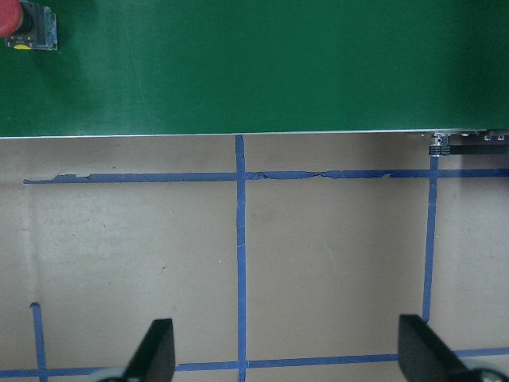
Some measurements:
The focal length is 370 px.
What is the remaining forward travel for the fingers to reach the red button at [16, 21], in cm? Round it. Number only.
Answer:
16
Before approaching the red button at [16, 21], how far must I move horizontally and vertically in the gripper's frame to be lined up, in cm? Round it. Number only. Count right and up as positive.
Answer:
(-21, 18)
